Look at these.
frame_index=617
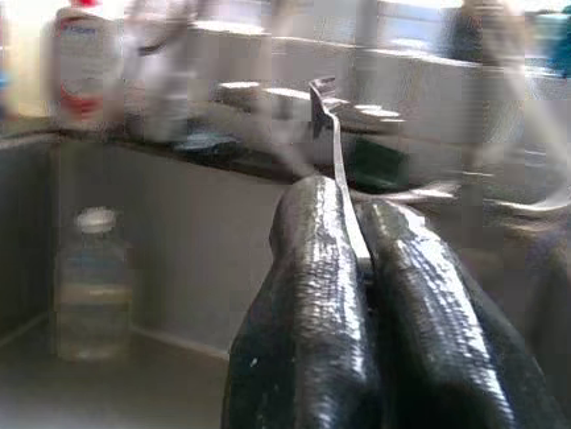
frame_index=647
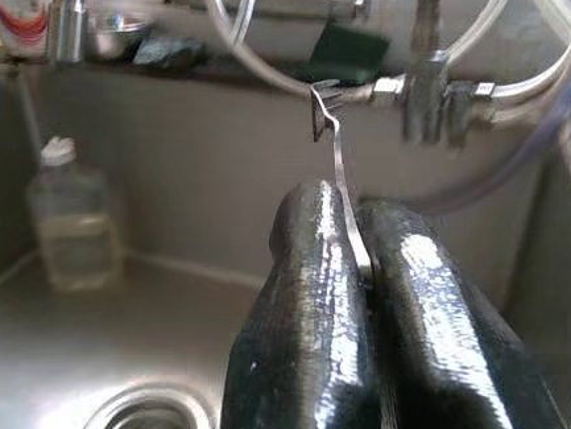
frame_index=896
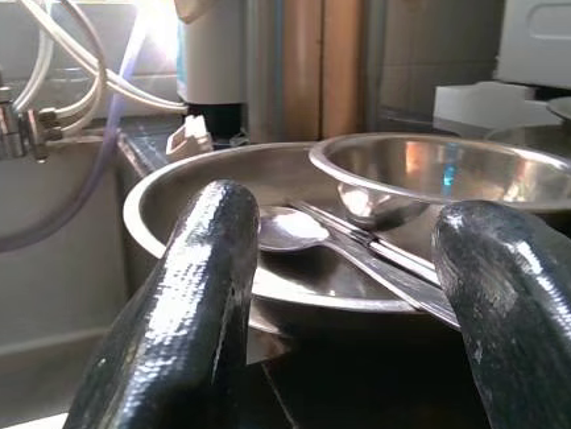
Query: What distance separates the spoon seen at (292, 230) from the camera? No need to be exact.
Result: Approximately 0.24 m.
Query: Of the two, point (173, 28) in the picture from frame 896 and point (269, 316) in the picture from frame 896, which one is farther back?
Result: I'd go with point (173, 28) in the picture from frame 896.
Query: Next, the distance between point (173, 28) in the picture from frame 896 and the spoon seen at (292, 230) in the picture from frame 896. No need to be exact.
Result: It comes to 0.41 m.
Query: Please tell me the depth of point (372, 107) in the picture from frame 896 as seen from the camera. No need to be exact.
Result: Approximately 0.43 m.
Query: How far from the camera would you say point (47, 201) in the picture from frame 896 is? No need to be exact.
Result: It's about 0.54 m away.
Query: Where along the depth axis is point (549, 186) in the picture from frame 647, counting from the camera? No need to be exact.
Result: Estimated at 0.38 m.
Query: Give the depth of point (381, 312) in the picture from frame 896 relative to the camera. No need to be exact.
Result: The depth is 0.15 m.
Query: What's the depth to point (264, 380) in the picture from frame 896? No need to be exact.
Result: Roughly 0.17 m.
